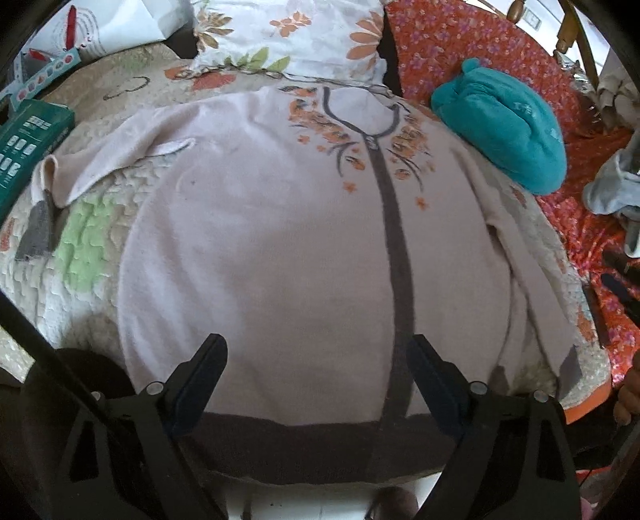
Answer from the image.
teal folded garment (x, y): (504, 124)
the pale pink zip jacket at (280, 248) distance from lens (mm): 184
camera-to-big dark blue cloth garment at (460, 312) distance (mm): no big dark blue cloth garment visible
